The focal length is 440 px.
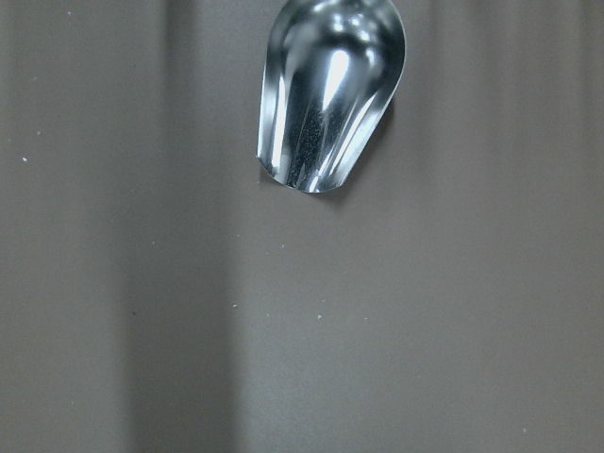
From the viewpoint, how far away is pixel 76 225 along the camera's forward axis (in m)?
0.34

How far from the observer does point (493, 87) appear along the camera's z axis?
1.115 ft

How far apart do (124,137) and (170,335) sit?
6.25 inches

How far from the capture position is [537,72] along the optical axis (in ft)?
1.11

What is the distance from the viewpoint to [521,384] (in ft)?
1.14

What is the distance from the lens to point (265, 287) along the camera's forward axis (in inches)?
13.48

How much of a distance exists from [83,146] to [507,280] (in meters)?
0.35

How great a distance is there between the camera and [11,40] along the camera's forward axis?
1.102 feet

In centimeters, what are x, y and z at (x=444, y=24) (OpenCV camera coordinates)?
(10.9, -15.6, 33.9)

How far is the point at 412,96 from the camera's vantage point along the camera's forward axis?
340 mm

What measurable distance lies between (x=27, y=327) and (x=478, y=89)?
0.40 meters

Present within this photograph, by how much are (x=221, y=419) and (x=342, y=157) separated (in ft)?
0.74

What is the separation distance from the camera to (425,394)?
1.135ft

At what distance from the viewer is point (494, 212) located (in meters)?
0.34

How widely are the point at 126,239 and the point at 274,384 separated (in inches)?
6.39

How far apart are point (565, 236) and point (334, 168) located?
0.19 meters

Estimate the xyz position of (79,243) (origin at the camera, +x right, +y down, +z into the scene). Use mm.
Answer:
(-174, 14, 340)

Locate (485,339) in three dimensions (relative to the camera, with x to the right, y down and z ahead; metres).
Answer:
(0.144, 0.090, 0.345)
